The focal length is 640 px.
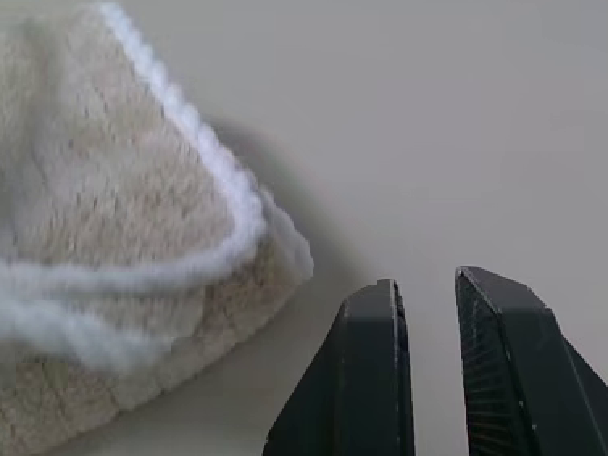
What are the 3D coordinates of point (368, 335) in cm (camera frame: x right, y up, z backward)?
(0.8, -1.3, -7.4)

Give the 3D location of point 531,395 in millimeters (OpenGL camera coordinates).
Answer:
(23, -17, -63)

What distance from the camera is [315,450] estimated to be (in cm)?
6.4

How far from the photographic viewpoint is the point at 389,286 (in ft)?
0.290

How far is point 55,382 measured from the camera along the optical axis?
0.510ft

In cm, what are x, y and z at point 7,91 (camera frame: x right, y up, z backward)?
(-8.4, 3.9, -19.3)

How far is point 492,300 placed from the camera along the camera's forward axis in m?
0.079

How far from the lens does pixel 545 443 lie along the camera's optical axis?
0.191 feet

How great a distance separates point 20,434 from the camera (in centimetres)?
15.4

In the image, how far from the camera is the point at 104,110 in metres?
0.188

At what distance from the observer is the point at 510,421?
0.063 metres

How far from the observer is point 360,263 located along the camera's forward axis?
0.199 m
